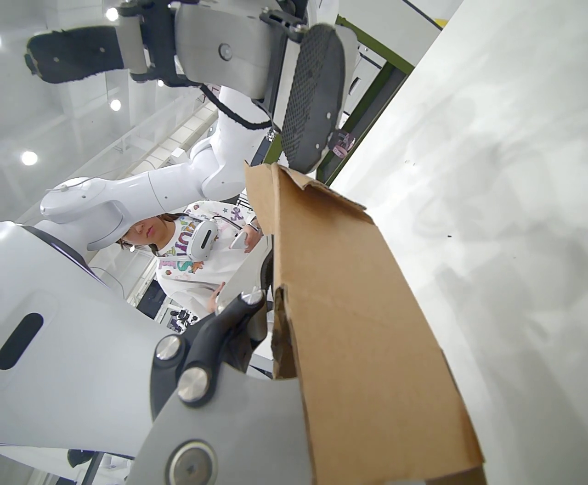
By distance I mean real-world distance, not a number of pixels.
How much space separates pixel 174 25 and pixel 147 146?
18.285 feet

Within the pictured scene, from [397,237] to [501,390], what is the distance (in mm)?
186

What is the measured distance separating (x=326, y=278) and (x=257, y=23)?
12.6 centimetres

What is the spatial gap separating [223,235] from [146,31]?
2.379 ft

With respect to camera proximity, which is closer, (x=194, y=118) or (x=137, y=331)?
(x=137, y=331)

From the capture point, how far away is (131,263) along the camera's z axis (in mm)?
4065

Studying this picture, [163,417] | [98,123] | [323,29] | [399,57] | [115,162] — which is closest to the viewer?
[163,417]

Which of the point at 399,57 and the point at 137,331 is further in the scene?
the point at 399,57

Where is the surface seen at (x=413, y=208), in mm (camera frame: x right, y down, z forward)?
(157, -23, 278)

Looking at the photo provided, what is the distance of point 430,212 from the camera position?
0.249 metres

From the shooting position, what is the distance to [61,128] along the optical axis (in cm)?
305.4

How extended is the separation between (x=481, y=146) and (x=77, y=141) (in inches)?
197.57

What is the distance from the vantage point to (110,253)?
152.45 inches

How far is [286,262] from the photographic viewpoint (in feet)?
0.226

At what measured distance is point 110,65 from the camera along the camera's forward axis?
0.330 feet

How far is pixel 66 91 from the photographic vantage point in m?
2.931

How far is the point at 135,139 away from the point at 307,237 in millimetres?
5480

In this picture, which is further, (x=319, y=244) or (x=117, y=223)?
(x=117, y=223)

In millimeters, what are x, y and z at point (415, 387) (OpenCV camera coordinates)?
(39, 51, 64)

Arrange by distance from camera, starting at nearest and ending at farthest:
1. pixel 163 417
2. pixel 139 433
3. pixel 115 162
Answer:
pixel 163 417, pixel 139 433, pixel 115 162

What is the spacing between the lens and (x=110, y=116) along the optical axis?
3.717m

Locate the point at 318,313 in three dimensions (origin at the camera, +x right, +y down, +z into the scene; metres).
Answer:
(0.008, 0.025, 0.062)

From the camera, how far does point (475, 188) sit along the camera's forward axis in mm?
205
